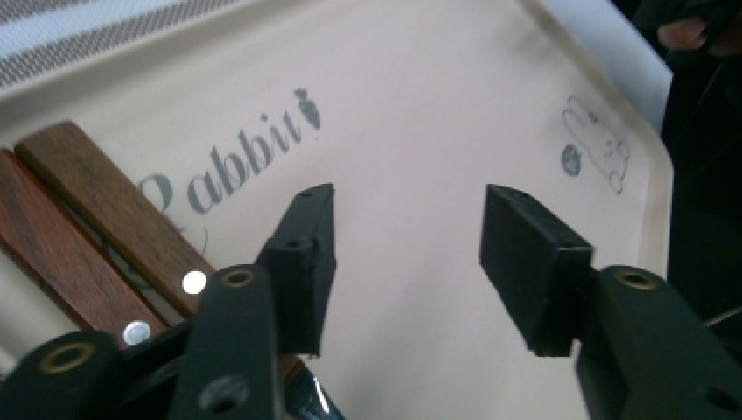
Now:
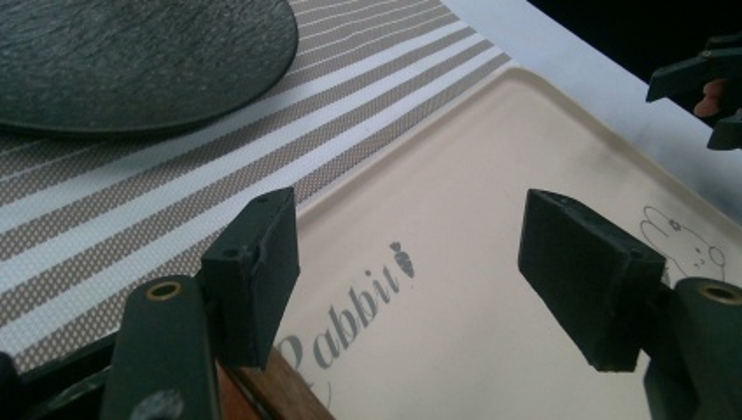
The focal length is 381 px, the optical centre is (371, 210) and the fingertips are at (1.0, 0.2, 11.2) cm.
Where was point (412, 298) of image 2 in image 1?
[316, 150]
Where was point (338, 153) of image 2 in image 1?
out of view
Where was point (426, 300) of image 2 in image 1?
[333, 156]
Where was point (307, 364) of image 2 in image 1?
[177, 207]
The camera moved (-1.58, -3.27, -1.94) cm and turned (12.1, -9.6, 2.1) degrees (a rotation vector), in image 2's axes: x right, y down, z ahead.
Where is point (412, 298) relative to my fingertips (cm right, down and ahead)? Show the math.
Same point in image 1: (316, 150)
Lens distortion: small
Corrected for the turn = (316, 150) rotated by (-12.1, 9.6, -2.1) degrees = (380, 232)
Disparity in y = 232 - 298 = -66 px
Pixels from centre = 232 - 210 = 22 px
Depth = (focal length × move down - pixels from centre × move ahead) / disparity = (381 × (-3.27) - 22 × (-1.94)) / (-66) = (-1245.87 - (-42.68)) / (-66) = -1203.19 / (-66) = 18.2 cm
Right of the camera = (x - centre x) × depth / focal length = (412 - 371) × 18.2 / 381 = 2.0 cm
Down from the camera = (y - centre y) × depth / focal length = (298 - 210) × 18.2 / 381 = 4.2 cm
Offset = (right, down, depth) - fingertips = (2.0, 4.2, 18.2) - (1.0, 0.2, 11.2) = (1.0, 4.0, 7.0) cm
Between the fingers? no
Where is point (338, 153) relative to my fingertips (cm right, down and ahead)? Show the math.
Same point in image 1: out of view, so can't triangulate
Estimated depth ≈ 22.5 cm
Right of the camera = (x - centre x) × depth / focal length = (338 - 371) × 22.5 / 381 = -1.9 cm
Down from the camera = (y - centre y) × depth / focal length = (153 - 210) × 22.5 / 381 = -3.4 cm
Offset = (right, down, depth) - fingertips = (-1.9, -3.4, 22.5) - (1.0, 0.2, 11.2) = (-2.9, -3.6, 11.3) cm
Between the fingers? no
